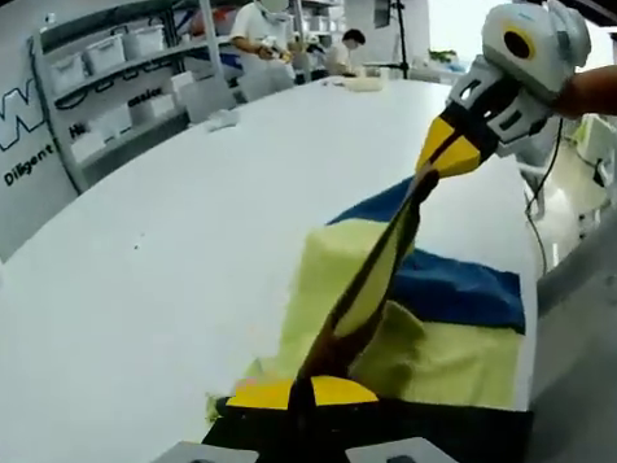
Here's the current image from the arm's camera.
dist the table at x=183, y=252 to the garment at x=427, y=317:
0.35 m.
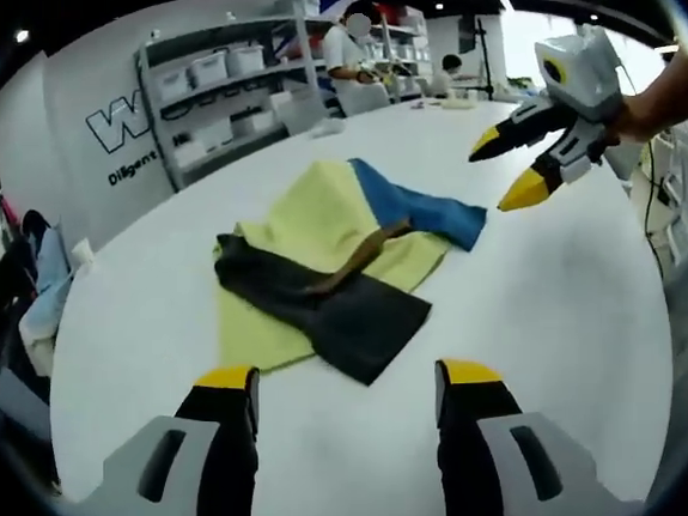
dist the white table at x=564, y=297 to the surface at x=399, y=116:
1.05 m.
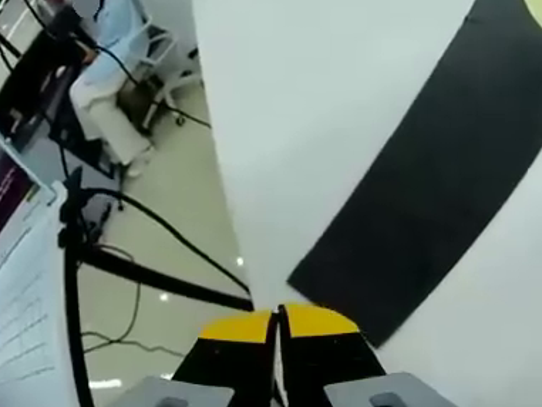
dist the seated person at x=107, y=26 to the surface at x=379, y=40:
1.76 m.
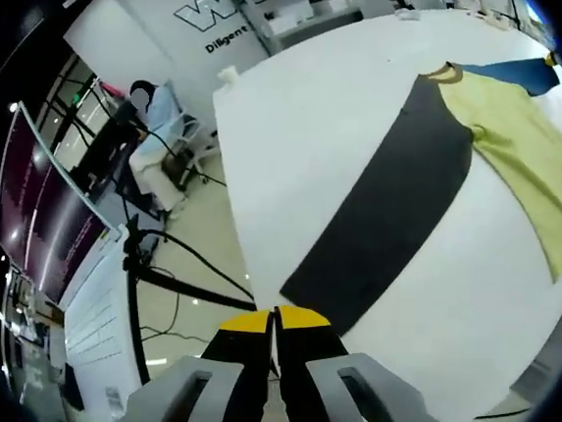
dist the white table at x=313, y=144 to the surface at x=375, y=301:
0.25 m.
